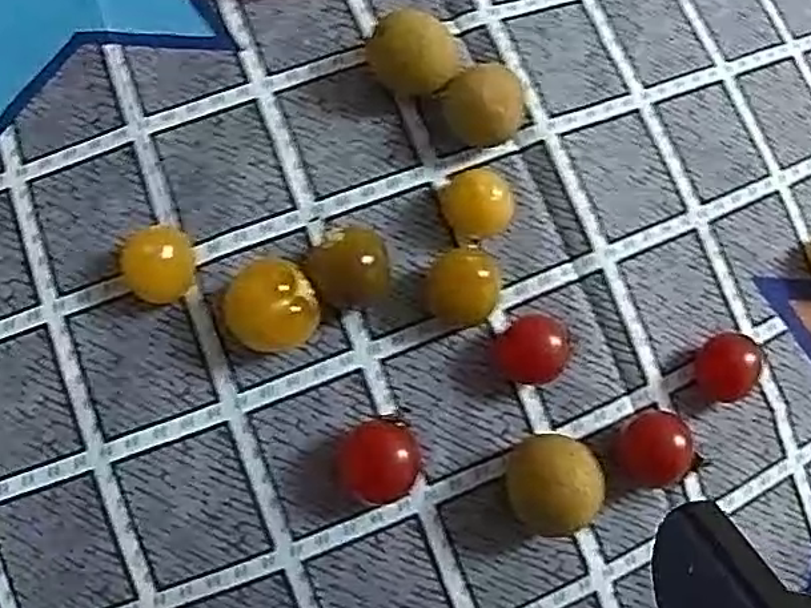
If the photo were rotated 90 degrees counterclockwise, would the brown fruit at 551,482 appear below or above the red tomato at 378,460?
Answer: above
If every pixel's x is replaced by image width minus x, does the brown fruit at 551,482 then sit to the right or left of the red tomato at 378,460?
Answer: left
